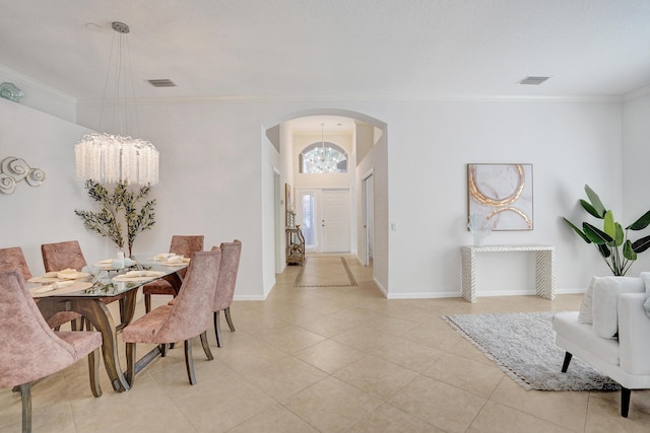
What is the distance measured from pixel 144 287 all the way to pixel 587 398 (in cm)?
402

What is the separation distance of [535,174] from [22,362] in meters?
5.78

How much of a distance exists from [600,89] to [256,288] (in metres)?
5.70

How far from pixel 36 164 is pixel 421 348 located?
466 centimetres

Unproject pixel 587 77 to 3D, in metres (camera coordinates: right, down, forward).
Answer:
(3.38, -1.79, 3.81)

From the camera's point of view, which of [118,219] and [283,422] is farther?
[118,219]

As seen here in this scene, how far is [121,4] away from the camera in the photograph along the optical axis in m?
2.36

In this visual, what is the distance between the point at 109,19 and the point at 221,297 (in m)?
2.66

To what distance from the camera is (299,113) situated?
4.42m

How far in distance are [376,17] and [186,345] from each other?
311cm

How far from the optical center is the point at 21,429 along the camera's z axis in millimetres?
1759

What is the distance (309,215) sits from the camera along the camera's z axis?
932 cm

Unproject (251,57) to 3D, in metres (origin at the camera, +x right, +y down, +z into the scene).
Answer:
(-0.81, -1.75, 3.24)

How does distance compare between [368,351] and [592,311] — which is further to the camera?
[368,351]

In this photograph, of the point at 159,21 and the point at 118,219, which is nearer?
the point at 159,21

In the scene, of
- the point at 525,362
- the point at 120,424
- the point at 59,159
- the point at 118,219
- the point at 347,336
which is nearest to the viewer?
the point at 120,424

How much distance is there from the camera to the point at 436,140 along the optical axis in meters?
4.40

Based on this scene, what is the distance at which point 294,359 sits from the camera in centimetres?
261

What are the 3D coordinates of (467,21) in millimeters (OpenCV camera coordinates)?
(1277, -1744, 2645)

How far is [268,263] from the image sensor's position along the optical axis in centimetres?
482

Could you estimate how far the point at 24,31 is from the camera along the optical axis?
2.73 metres

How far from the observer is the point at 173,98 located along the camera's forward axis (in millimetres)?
4324

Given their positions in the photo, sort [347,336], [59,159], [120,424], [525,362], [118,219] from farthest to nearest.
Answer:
[118,219]
[59,159]
[347,336]
[525,362]
[120,424]
